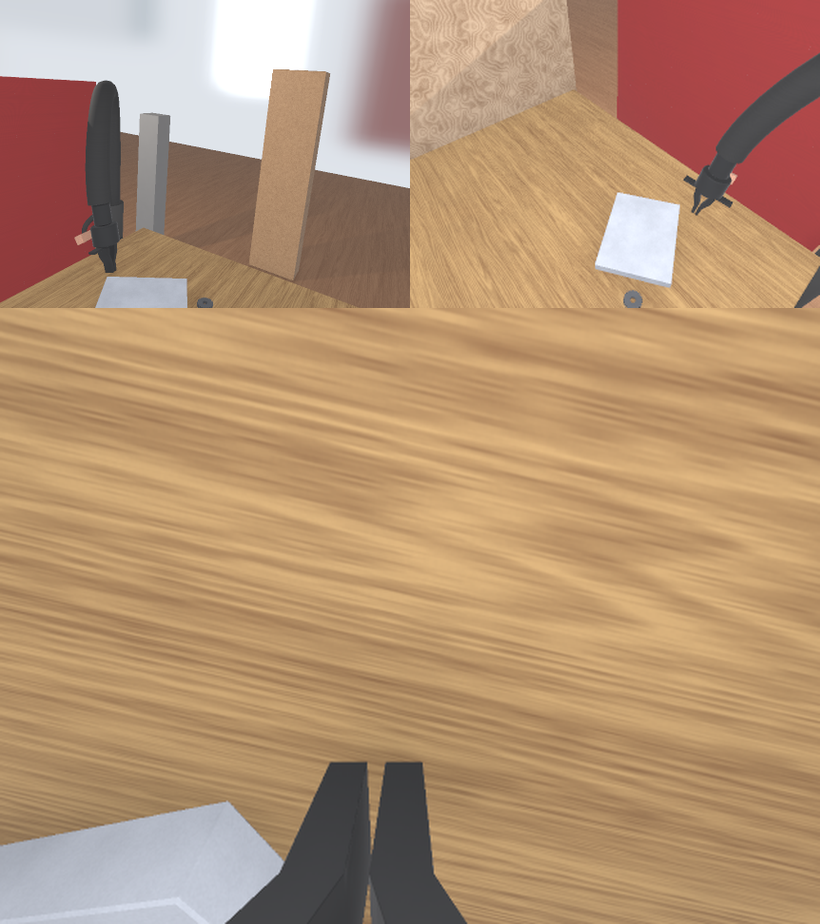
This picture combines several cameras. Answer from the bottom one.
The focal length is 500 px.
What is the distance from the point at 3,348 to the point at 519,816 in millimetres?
114

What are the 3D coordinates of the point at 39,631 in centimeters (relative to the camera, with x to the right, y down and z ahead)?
(-6.7, 0.3, 9.4)

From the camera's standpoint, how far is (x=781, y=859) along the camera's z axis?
0.10 metres

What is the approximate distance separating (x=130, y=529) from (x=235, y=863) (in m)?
0.07

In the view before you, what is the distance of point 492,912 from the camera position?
0.418 feet

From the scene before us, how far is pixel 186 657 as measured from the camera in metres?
0.09

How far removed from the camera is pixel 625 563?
0.07 metres

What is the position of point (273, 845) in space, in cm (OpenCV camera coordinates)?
(-3.3, 5.6, 12.4)

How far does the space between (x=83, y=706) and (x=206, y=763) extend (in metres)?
0.03

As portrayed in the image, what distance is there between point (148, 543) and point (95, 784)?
0.07 metres

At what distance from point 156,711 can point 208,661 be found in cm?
2.0

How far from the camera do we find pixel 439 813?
10.8cm

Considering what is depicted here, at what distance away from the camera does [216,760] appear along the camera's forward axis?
10.8 cm

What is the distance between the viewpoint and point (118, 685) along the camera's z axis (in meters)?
0.10

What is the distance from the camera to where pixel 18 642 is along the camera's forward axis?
97 millimetres

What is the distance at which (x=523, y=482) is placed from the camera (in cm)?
6.6

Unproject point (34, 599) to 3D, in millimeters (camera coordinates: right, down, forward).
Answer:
(-65, -3, 90)
